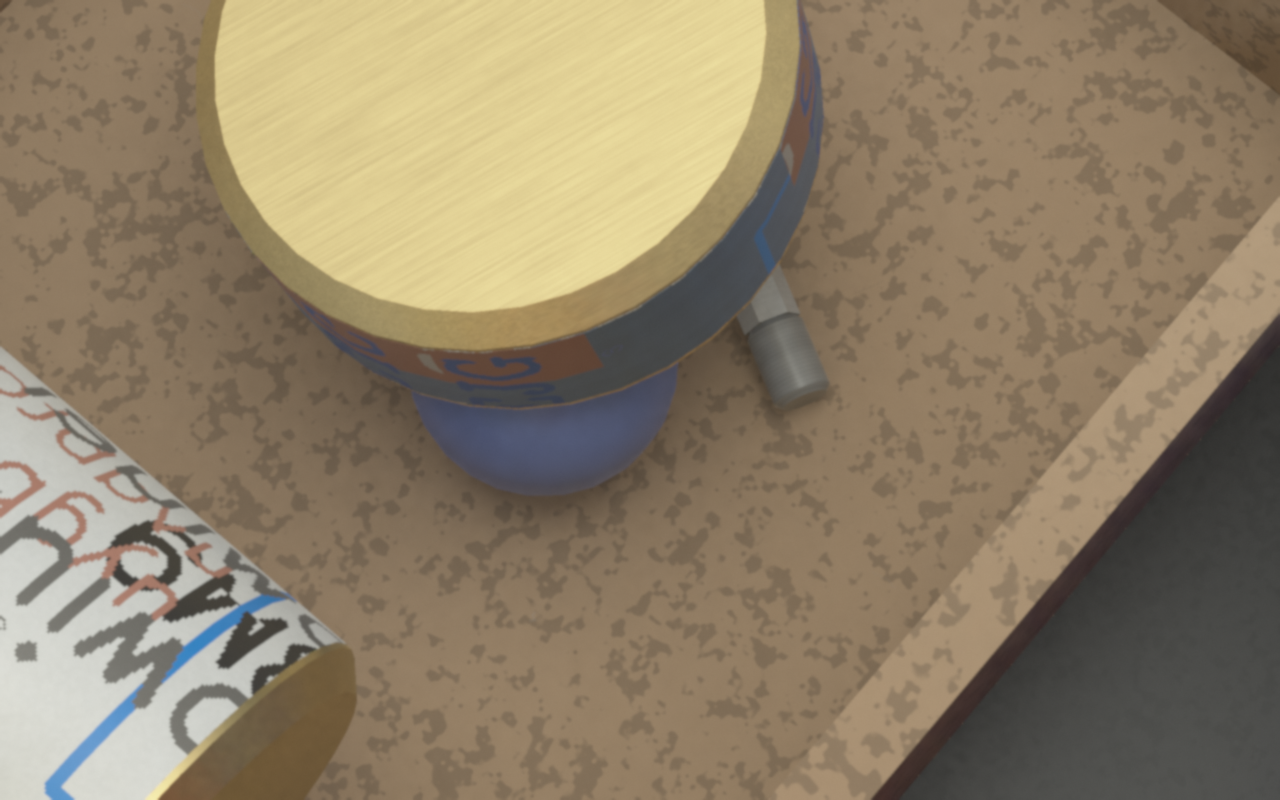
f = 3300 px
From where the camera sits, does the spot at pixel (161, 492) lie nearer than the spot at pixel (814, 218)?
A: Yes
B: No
A: Yes
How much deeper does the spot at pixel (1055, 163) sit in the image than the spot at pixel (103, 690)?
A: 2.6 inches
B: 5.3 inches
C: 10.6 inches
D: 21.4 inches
B: 5.3 inches
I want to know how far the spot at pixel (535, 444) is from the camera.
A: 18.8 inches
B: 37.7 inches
A: 18.8 inches
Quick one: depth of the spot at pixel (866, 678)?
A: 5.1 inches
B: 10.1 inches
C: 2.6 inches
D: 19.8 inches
D: 19.8 inches
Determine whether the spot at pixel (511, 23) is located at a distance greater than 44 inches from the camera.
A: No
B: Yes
A: No
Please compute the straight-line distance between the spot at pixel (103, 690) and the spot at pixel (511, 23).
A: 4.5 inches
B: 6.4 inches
A: 4.5 inches
